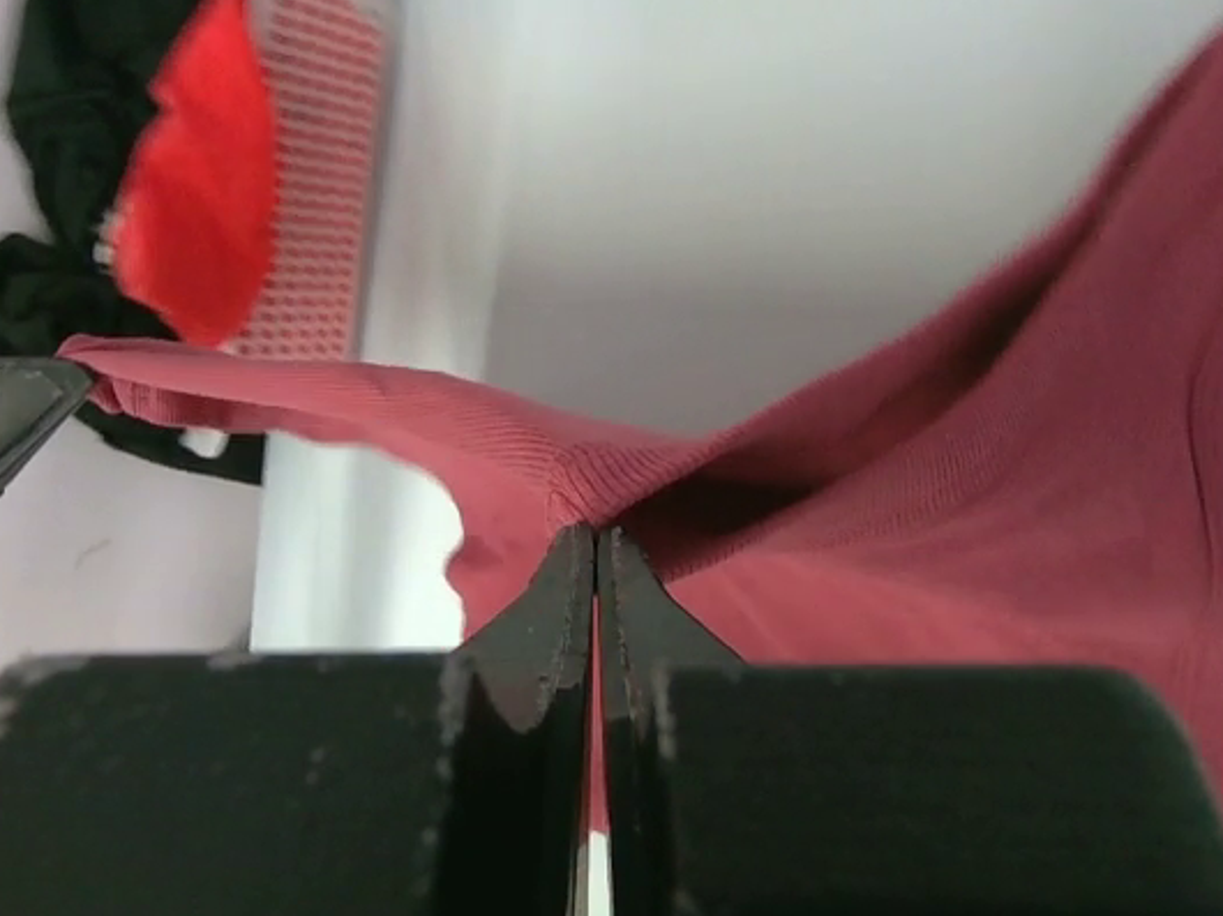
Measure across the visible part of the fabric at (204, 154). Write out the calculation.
True size ≈ 7.4 cm
Edge pixels: (139, 142), (275, 167)
Size in pixels = √((275 - 139)² + (167 - 142)²) = 138 px
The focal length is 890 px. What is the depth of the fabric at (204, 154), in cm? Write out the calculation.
Distance = focal length × true size / size in pixels = 890 × 7.4 / 138 = 47.7 cm
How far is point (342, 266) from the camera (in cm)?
58.3
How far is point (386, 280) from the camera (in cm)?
61.9
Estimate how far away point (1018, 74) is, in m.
0.298
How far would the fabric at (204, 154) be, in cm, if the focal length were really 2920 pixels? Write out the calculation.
Distance = focal length × true size / size in pixels = 2920 × 7.4 / 138 = 156.6 cm
